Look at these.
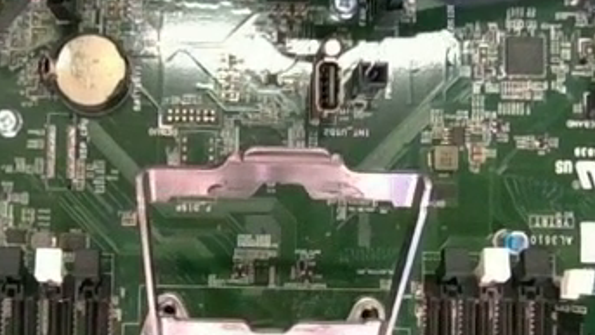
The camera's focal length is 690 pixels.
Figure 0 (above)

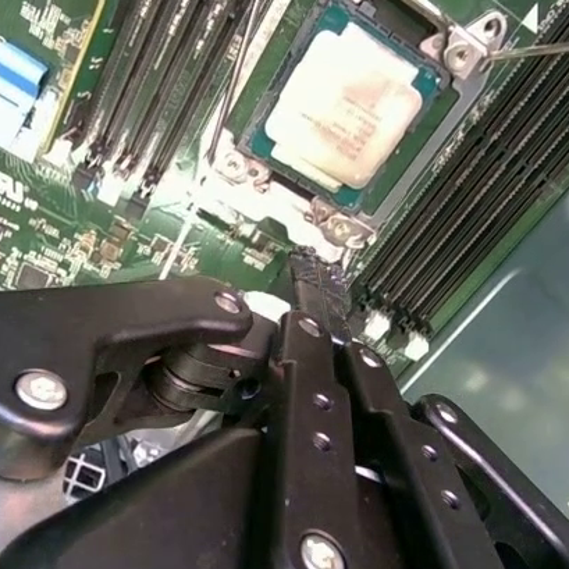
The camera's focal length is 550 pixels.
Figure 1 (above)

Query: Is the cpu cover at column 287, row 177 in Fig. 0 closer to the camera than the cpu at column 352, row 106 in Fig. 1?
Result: yes
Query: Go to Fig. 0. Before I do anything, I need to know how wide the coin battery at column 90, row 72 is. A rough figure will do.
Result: 2 cm
